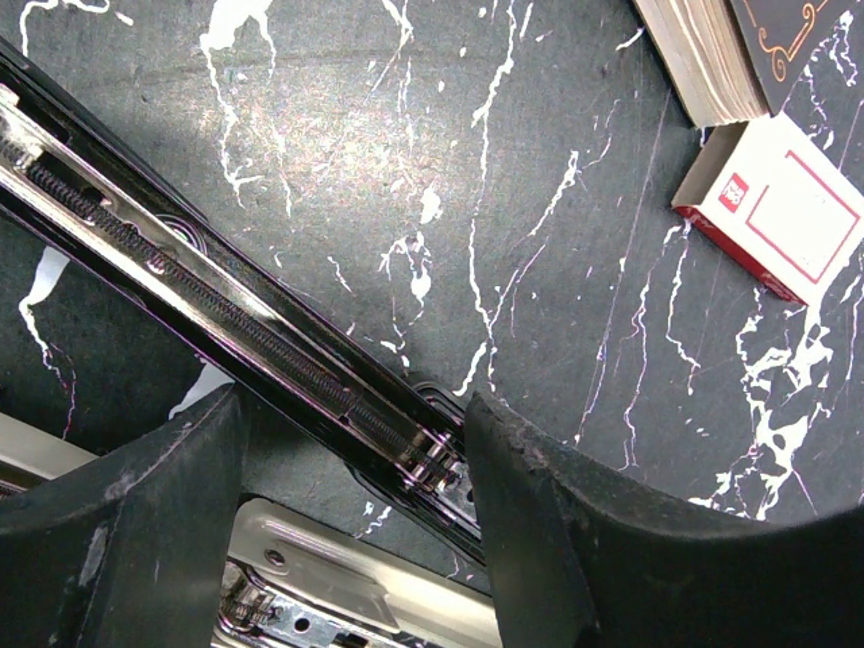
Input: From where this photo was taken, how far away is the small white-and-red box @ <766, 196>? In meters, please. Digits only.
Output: 0.180
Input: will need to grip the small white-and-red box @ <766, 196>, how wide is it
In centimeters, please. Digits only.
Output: 4.1
